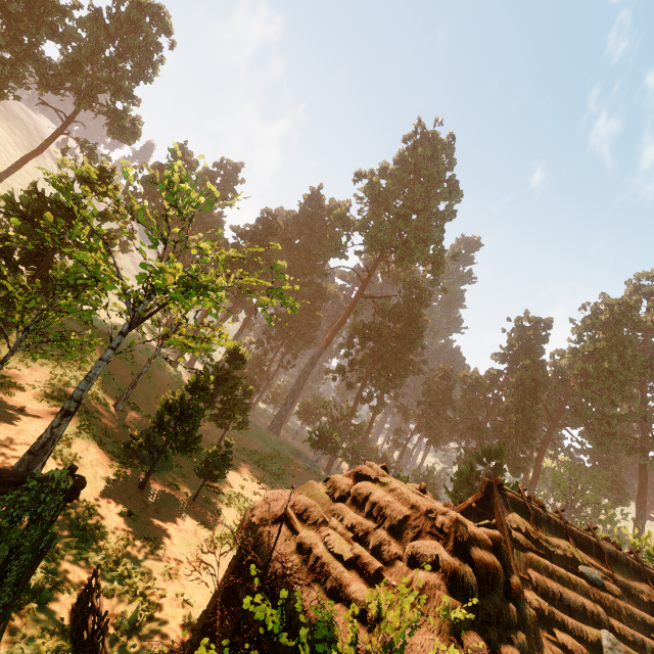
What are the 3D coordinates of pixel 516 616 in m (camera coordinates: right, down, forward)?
(4.54, 6.95, 7.84)

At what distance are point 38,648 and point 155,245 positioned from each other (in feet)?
38.7

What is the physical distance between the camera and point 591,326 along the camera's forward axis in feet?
167

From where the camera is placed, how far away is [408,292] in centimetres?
4869

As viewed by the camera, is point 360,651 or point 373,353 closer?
point 360,651

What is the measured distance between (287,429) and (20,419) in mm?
45722

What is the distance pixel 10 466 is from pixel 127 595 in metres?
6.62

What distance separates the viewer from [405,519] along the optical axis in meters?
7.99

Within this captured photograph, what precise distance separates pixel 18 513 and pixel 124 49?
45.2 meters

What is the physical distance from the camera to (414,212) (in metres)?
45.2

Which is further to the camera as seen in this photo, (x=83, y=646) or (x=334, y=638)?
(x=83, y=646)

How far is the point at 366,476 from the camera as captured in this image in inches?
380

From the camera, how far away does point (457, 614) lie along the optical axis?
438 cm

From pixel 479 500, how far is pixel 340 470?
4688 centimetres

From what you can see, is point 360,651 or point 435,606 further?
point 435,606

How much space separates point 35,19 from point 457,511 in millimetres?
46007

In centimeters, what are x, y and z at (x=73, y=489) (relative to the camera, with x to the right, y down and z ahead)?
(-517, 332, 666)

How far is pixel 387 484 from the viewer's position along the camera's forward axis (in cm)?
913

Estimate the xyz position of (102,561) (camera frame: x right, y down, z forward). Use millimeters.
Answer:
(-7251, 7581, 10570)

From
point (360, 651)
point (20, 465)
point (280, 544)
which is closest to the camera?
point (360, 651)

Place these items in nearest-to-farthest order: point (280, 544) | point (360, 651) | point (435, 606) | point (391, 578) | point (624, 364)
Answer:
point (360, 651)
point (435, 606)
point (391, 578)
point (280, 544)
point (624, 364)

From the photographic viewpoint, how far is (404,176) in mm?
47406

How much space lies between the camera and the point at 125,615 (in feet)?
29.2
